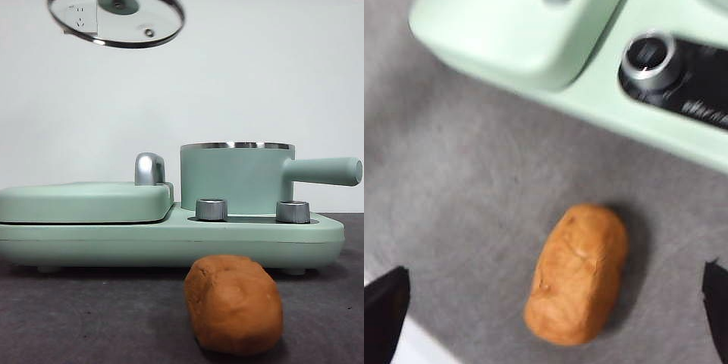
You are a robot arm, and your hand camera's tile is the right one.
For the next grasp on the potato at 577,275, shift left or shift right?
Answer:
Right.
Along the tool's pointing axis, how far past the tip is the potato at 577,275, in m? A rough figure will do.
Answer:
0.14 meters.
